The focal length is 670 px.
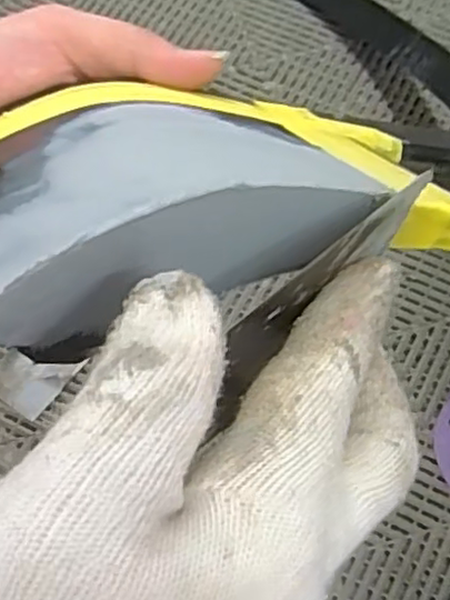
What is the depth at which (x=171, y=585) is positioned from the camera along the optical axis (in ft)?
0.379

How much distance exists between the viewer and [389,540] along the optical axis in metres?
0.585

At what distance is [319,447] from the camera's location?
15.2cm

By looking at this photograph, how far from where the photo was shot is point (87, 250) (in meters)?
0.164

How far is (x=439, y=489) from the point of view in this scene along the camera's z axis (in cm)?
60.8

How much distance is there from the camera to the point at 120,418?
4.81 inches

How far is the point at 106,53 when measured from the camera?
0.273m

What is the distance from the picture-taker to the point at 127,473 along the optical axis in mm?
118

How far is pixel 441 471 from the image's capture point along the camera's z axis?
0.616 meters

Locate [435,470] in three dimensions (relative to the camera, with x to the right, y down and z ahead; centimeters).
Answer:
(19.6, 16.1, 61.7)
